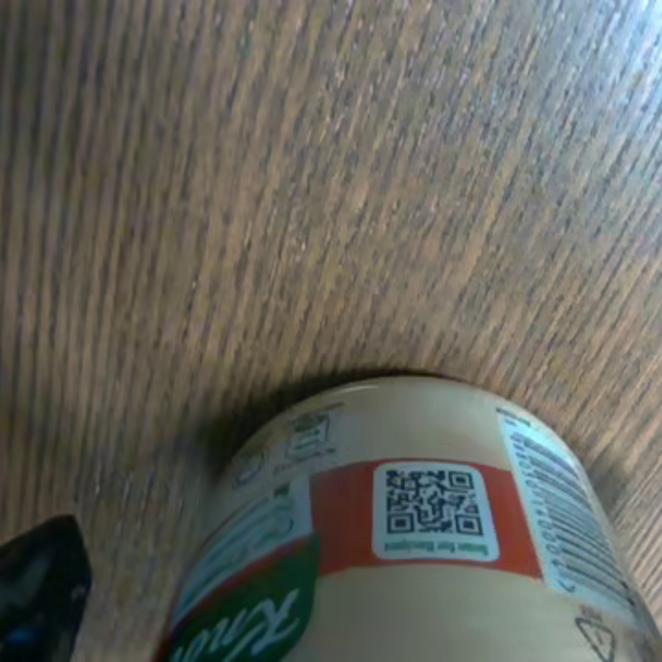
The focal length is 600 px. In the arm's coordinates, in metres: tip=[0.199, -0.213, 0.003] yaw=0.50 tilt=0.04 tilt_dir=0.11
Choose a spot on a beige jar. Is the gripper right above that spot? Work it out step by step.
Beige jar: at (410, 543)
Spot straight below the gripper: (399, 486)
Offset right in the image ≈ 0.000 m
Offset up in the image ≈ 0.027 m, after correcting for the viewing angle (in raw pixels, the point is below the landing spot)
Image right, in the arm's axes = (cos(yaw), sin(yaw)) = (cos(0.50), sin(0.50)) = (0.878, 0.479)
Image up, in the arm's axes = (-sin(yaw), cos(yaw)) = (-0.479, 0.878)
Move = offset right × image right + offset up × image up = 0.000 × (0.878, 0.479) + 0.027 × (-0.479, 0.878) = (-0.013, 0.024) m
Target = tip + move = (0.199, -0.213) + (-0.013, 0.024) = (0.186, -0.189) m
Distance to move = √((-0.013)² + 0.024²) = 0.027 m
Lined up (within 0.02 m)? 0.027 ≥ 0.02, so no
